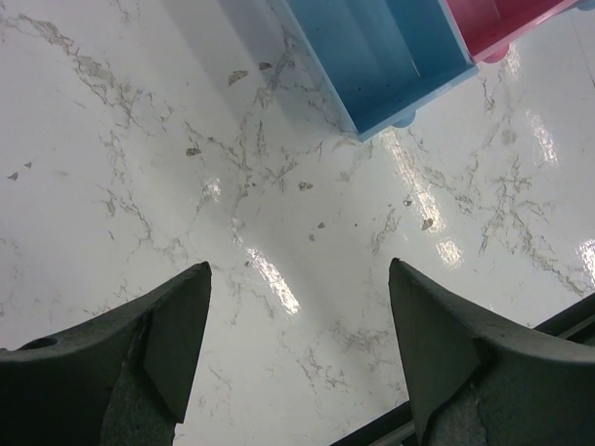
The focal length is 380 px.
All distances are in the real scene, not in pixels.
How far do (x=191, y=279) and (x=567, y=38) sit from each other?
0.33 metres

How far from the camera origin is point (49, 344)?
7.4 cm

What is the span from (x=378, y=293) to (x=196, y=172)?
0.569 ft

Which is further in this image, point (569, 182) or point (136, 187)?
point (569, 182)

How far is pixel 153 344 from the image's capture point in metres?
0.09

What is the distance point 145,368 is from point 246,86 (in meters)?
0.23

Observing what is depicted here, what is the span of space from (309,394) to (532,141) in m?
0.28

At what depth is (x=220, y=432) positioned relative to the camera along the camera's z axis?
331 millimetres

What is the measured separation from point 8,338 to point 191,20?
273 mm

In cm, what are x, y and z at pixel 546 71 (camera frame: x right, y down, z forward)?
(19.2, -11.7, 28.9)

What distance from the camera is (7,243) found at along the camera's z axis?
0.28 metres

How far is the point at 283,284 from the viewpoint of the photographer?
1.005ft

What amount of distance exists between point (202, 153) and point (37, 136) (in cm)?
11.3

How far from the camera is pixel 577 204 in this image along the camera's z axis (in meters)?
0.32

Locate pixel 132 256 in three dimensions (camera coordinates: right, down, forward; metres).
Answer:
(-0.125, 0.025, 0.290)

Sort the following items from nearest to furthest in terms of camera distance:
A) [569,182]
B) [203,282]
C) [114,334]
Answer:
[114,334]
[203,282]
[569,182]

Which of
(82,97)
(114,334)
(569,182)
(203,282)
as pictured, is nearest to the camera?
(114,334)

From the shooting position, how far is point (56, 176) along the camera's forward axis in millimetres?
272

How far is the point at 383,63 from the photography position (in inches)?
10.75

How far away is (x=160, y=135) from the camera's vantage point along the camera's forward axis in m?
0.27

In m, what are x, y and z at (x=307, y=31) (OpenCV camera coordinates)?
(0.007, -0.133, 0.264)

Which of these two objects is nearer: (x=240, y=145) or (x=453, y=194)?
(x=240, y=145)

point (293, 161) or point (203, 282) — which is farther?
point (293, 161)
